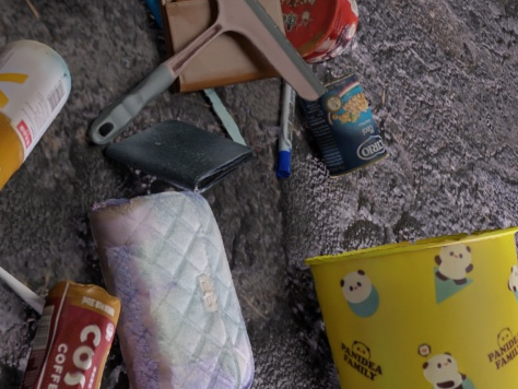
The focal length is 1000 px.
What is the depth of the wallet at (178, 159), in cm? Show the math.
Endpoints: (103, 149), (252, 156)
Actual span ≈ 14.0 cm
Span in pixels = sqrt((252 - 103)^2 + (156 - 149)^2) = 149 px
Depth = focal length * actual span / span in pixels = 1000 * 14.0 / 149 = 94.0 cm
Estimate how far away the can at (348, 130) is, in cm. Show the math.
Endpoints: (326, 85), (360, 168)
Actual span ≈ 10.9 cm
Span in pixels = sqrt((360 - 326)^2 + (168 - 85)^2) = 90 px
Depth = focal length * actual span / span in pixels = 1000 * 10.9 / 90 = 121.1 cm
